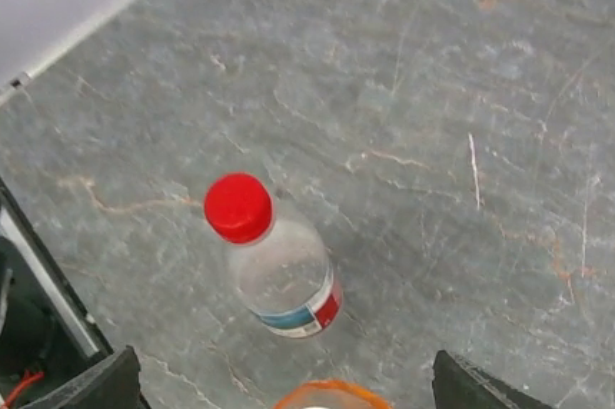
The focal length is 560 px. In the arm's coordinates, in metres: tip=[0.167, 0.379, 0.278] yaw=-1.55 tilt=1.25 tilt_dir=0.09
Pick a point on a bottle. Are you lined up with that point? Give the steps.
Bottle: at (282, 270)
Spot straight below the gripper: (313, 398)
Offset right in the image: about -0.028 m
Offset up in the image: about 0.087 m
Image right, in the arm's axes = (cos(yaw), sin(yaw)) = (cos(-1.55), sin(-1.55)) = (0.021, -1.000)
Image up, in the arm's axes = (-sin(yaw), cos(yaw)) = (1.000, 0.021)
Move = offset right * image right + offset up * image up = -0.028 * (0.021, -1.000) + 0.087 * (1.000, 0.021) = (0.086, 0.030) m
New position = tip + move = (0.167, 0.379) + (0.086, 0.030) = (0.253, 0.409) m
Length of the move = sqrt(0.086^2 + 0.030^2) = 0.091 m
Lined up (within 0.02 m)? 0.091 >= 0.02, so no
